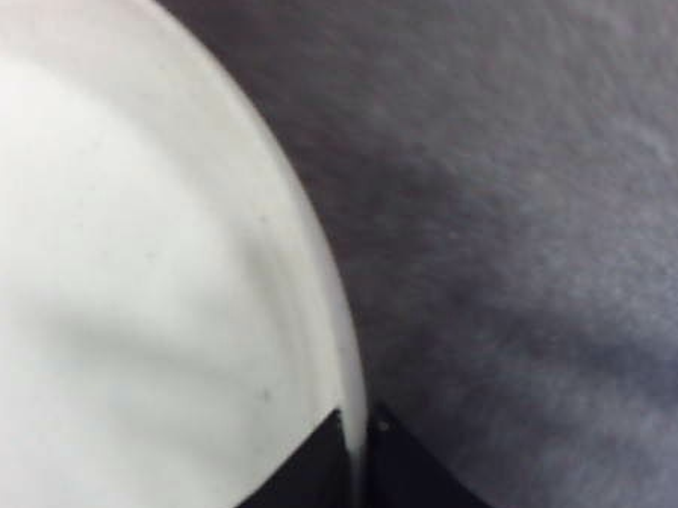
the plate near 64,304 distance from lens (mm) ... 174
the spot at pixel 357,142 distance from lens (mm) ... 165
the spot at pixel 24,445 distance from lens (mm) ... 182
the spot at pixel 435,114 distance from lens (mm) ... 159
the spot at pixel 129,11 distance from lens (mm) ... 156
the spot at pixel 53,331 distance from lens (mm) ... 176
